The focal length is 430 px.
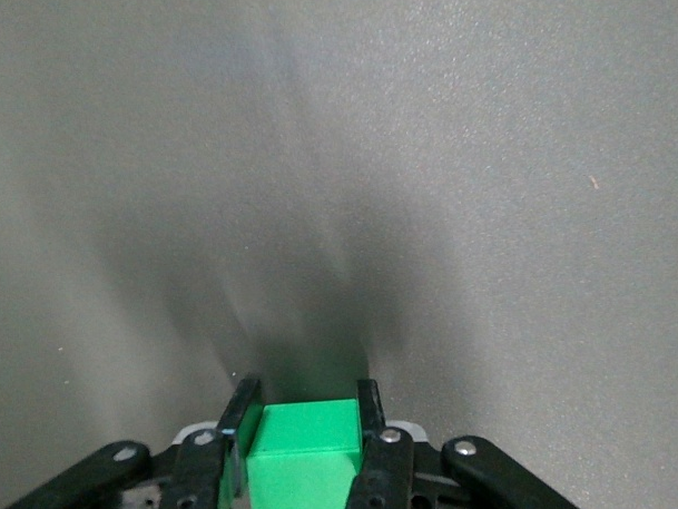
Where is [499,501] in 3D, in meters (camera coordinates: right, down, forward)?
(0.034, 0.052, 0.090)

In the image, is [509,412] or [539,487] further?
[509,412]

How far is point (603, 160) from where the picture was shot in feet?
0.458

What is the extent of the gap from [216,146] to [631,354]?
0.525ft

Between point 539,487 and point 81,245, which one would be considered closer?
point 539,487

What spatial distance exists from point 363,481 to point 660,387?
11.9cm

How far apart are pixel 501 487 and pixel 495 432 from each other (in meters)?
0.064

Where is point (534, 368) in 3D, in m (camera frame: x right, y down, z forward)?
(0.068, 0.040, 0.150)

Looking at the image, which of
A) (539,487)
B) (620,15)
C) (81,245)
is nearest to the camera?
(539,487)

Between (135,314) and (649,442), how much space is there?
0.191 metres

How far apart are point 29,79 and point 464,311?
0.577 feet

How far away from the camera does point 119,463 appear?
0.104 meters

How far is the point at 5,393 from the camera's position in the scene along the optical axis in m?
0.171

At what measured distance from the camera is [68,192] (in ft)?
0.518

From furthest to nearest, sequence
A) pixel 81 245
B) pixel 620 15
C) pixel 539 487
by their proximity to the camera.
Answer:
pixel 81 245
pixel 620 15
pixel 539 487

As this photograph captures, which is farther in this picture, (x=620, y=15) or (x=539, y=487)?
(x=620, y=15)

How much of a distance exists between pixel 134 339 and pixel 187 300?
27mm

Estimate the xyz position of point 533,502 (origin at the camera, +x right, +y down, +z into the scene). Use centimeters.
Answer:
(4.1, 5.2, 8.9)

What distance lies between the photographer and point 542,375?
150 millimetres

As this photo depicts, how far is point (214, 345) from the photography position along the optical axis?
0.160 metres

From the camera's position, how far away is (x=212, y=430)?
12.2 centimetres

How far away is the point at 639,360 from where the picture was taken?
0.479ft

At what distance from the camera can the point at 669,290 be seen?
14.2 centimetres
